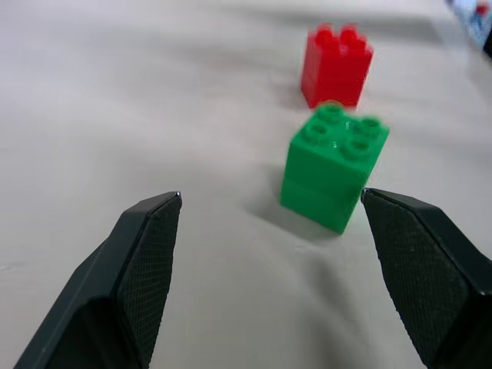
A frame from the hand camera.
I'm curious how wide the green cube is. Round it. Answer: approx. 3 cm
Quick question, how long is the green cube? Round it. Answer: approx. 5 cm
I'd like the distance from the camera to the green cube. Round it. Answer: approx. 11 cm
